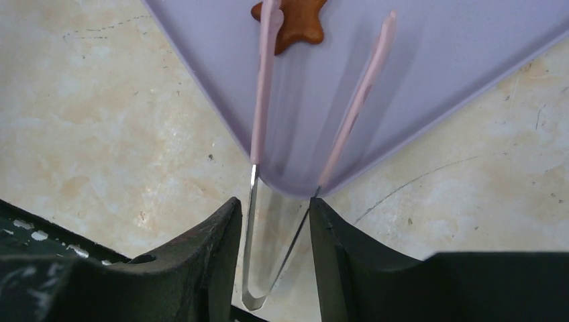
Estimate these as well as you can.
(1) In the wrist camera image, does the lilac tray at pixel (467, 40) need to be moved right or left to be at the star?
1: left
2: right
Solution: 1
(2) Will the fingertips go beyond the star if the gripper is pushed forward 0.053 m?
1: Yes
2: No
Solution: 2
